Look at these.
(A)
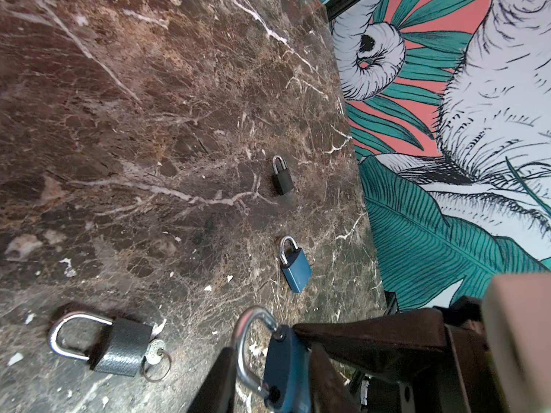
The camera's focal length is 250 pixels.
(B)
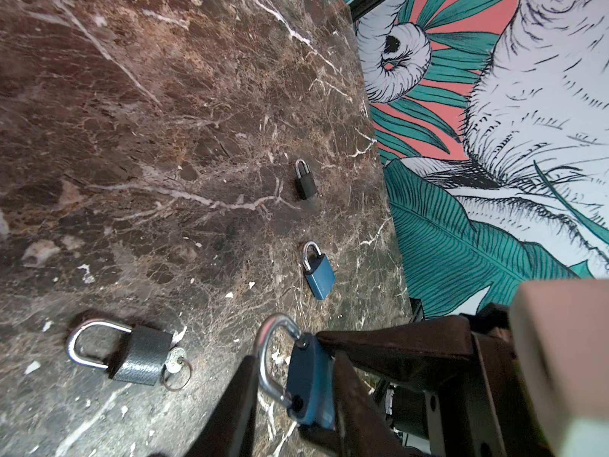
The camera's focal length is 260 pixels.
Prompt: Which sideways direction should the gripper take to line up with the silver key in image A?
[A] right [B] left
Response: [B]

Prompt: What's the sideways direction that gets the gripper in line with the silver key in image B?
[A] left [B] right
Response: [A]

